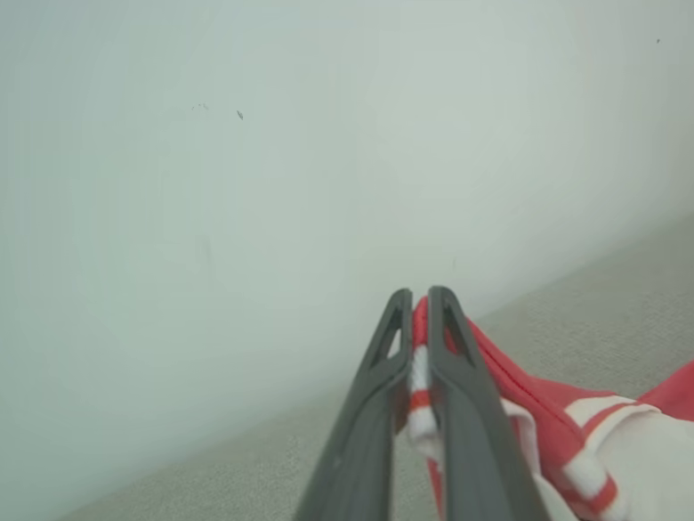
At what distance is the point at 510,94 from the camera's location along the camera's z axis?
54.7cm

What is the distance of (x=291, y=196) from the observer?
20.26 inches

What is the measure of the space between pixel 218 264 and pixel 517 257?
0.40 metres

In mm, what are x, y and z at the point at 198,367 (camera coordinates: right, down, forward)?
(-172, 127, 537)

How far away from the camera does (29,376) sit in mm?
497

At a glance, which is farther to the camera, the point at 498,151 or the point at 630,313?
the point at 498,151

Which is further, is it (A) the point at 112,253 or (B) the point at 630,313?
(A) the point at 112,253

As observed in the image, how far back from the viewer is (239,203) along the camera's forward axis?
50.4cm

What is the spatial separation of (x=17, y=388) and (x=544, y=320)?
55.1 cm

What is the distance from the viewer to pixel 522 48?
0.54 meters

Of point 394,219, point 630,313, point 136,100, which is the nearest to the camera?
point 630,313

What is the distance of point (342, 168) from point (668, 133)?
0.53 m

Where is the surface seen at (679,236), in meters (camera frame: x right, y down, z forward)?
(0.389, -0.030, 0.456)

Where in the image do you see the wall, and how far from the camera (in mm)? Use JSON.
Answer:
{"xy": [111, 128], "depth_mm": 461}

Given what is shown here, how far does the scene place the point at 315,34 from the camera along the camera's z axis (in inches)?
18.87

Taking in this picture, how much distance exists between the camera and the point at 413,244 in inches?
22.29

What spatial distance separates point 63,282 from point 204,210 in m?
0.16

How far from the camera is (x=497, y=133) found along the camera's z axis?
0.56 metres
